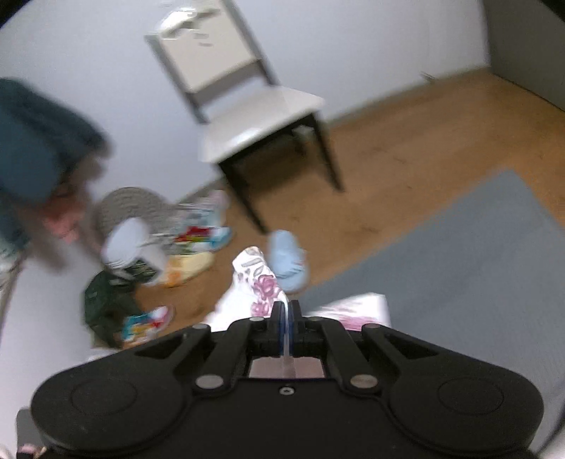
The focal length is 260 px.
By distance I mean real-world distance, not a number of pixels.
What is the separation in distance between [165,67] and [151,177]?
571 millimetres

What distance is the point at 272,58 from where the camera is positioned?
0.962 metres

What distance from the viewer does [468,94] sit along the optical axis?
3.624ft

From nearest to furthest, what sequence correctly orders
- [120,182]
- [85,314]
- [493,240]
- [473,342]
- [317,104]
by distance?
[473,342], [493,240], [317,104], [85,314], [120,182]

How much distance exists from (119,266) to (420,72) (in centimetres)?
188.9

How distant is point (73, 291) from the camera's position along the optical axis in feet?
3.264

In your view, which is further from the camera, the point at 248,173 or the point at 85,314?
the point at 248,173

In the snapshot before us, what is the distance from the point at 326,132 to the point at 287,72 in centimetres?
39.2

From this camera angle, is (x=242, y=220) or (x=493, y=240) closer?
(x=493, y=240)

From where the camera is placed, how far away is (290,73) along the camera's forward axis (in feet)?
3.404

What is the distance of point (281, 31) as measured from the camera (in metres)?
0.877

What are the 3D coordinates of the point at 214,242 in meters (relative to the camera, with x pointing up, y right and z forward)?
(0.005, -0.301, 1.063)

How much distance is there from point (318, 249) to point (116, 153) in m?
1.069

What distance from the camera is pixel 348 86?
3.781 feet

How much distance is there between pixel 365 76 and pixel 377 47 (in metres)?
0.186

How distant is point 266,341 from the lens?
0.087 m

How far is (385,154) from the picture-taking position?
103.8 centimetres

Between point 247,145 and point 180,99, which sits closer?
point 247,145

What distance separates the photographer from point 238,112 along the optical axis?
0.873m

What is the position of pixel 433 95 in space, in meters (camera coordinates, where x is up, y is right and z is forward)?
(0.890, 0.874, 1.204)

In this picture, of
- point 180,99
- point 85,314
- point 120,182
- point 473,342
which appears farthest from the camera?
point 120,182

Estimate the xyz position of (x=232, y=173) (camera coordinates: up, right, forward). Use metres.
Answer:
(0.232, -0.180, 0.826)

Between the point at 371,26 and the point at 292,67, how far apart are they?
1.607ft
